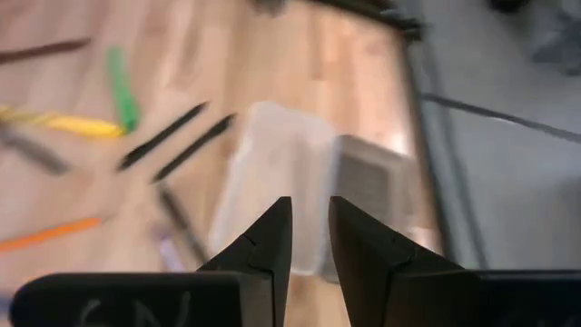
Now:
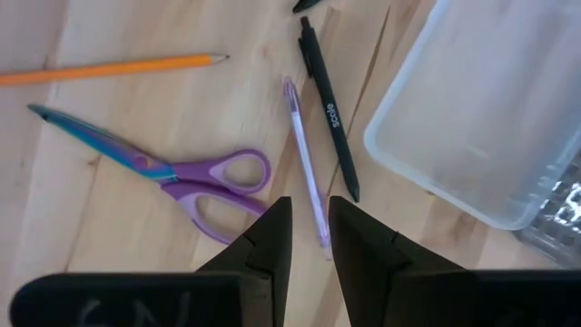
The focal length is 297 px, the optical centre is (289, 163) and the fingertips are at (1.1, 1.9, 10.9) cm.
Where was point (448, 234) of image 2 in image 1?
[292, 295]
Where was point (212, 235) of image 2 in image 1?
out of view
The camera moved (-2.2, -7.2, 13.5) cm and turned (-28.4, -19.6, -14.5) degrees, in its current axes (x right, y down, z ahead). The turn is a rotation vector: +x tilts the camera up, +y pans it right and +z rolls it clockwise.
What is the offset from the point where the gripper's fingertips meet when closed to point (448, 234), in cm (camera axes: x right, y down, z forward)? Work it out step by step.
In image 1: (292, 295)
Lens distortion: small
Corrected for the turn = (292, 295) rotated by (28.4, 19.6, 14.5) degrees = (380, 152)
Shift in y = 152 - 234 = -82 px
Pixels from centre = 152 - 163 = -11 px
Depth = (focal length · move down - pixels from centre · move ahead) / shift = (297 · (-7.2) - (-11) · 13.5) / (-82) = (-2138.4 - (-148.5)) / (-82) = -1989.9 / (-82) = 24.3 cm
Right of the camera = (x - centre x) · depth / focal length = (448 - 289) · 24.3 / 297 = 13.0 cm
Down from the camera = (y - centre y) · depth / focal length = (234 - 163) · 24.3 / 297 = 5.8 cm
From the fingertips = (right, down, depth) - fingertips = (13.0, 5.8, 24.3) - (1.1, 1.9, 10.9) = (11.9, 3.9, 13.4) cm
If I closed now, would that point be between the fingertips? no
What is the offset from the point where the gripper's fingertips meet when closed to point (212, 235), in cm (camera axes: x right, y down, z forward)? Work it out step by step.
In image 1: out of view, so can't triangulate
Depth ≈ 22.8 cm
Right of the camera = (x - centre x) · depth / focal length = (212 - 289) · 22.8 / 297 = -5.9 cm
Down from the camera = (y - centre y) · depth / focal length = (235 - 163) · 22.8 / 297 = 5.5 cm
From the fingertips = (right, down, depth) - fingertips = (-5.9, 5.5, 22.8) - (1.1, 1.9, 10.9) = (-7.0, 3.6, 11.9) cm
If I closed now, would that point be between the fingertips? no
